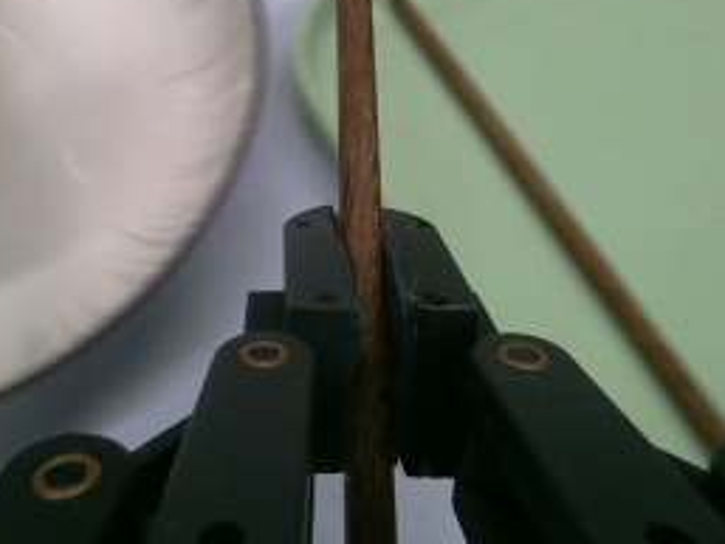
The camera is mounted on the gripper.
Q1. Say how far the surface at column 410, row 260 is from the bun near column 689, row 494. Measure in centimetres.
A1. Not in frame.

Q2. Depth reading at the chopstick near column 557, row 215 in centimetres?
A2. ~17.3 cm.

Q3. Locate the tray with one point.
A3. column 709, row 94

